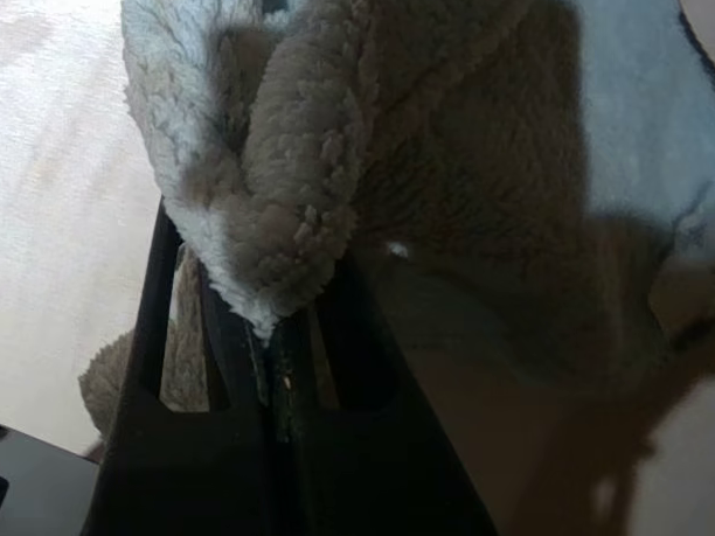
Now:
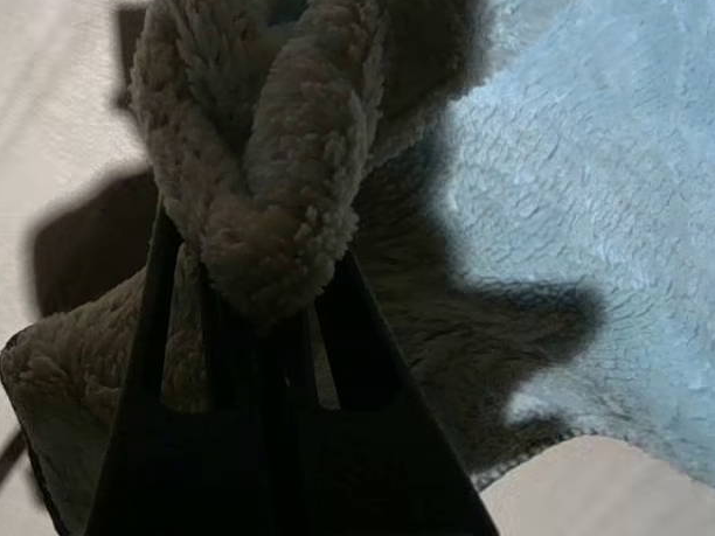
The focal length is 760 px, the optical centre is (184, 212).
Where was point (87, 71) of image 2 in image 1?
out of view
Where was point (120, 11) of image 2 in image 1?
out of view
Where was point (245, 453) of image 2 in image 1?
on the gripper
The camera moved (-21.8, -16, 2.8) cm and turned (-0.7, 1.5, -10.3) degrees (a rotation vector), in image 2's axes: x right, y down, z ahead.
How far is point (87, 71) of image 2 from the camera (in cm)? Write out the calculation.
Same point in image 1: out of view, so can't triangulate
Estimated depth ≈ 19.2 cm
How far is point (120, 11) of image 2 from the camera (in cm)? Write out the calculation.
Same point in image 1: out of view, so can't triangulate
Estimated depth ≈ 18.8 cm
